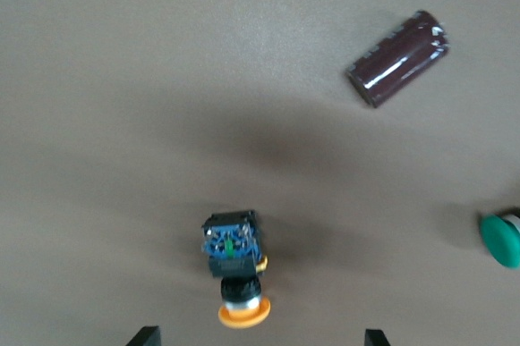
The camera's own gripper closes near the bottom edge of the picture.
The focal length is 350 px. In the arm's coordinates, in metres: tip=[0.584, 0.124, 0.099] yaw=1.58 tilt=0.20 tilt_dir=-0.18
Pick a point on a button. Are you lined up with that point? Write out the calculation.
Button: at (236, 272)
Where the gripper would land: (277, 247)
Offset right in the image ~ -0.027 m
Offset up in the image ~ -0.007 m
Image right, in the arm's axes = (cos(yaw), sin(yaw)) = (cos(1.58), sin(1.58)) = (-0.009, 1.000)
Image up, in the arm's axes = (-sin(yaw), cos(yaw)) = (-1.000, -0.009)
Move = offset right * image right + offset up * image up = -0.027 * (-0.009, 1.000) + (-0.007) * (-1.000, -0.009) = (0.007, -0.027) m
Goal = tip + move = (0.584, 0.124) + (0.007, -0.027) = (0.591, 0.097) m
Length of the move = sqrt(0.007**2 + (-0.027)**2) = 0.028 m
Lined up (within 0.02 m)? 0.028 >= 0.02, so no
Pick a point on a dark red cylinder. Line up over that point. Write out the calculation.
Dark red cylinder: at (398, 58)
Where the gripper would land: (277, 247)
Offset right in the image ~ 0.073 m
Offset up in the image ~ 0.128 m
Image right, in the arm's axes = (cos(yaw), sin(yaw)) = (cos(1.58), sin(1.58)) = (-0.009, 1.000)
Image up, in the arm's axes = (-sin(yaw), cos(yaw)) = (-1.000, -0.009)
Move = offset right * image right + offset up * image up = 0.073 * (-0.009, 1.000) + 0.128 * (-1.000, -0.009) = (-0.129, 0.072) m
Goal = tip + move = (0.584, 0.124) + (-0.129, 0.072) = (0.455, 0.196) m
Length of the move = sqrt((-0.129)**2 + 0.072**2) = 0.148 m
Lined up to begin with (within 0.02 m)? 0.148 >= 0.02, so no
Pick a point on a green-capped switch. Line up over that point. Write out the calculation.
Green-capped switch: at (515, 235)
Where the gripper would land: (277, 247)
Offset right in the image ~ 0.158 m
Offset up in the image ~ 0.021 m
Image right, in the arm's axes = (cos(yaw), sin(yaw)) = (cos(1.58), sin(1.58)) = (-0.009, 1.000)
Image up, in the arm's axes = (-sin(yaw), cos(yaw)) = (-1.000, -0.009)
Move = offset right * image right + offset up * image up = 0.158 * (-0.009, 1.000) + 0.021 * (-1.000, -0.009) = (-0.022, 0.158) m
Goal = tip + move = (0.584, 0.124) + (-0.022, 0.158) = (0.562, 0.282) m
Length of the move = sqrt((-0.022)**2 + 0.158**2) = 0.160 m
Lined up to begin with (within 0.02 m)? 0.160 >= 0.02, so no
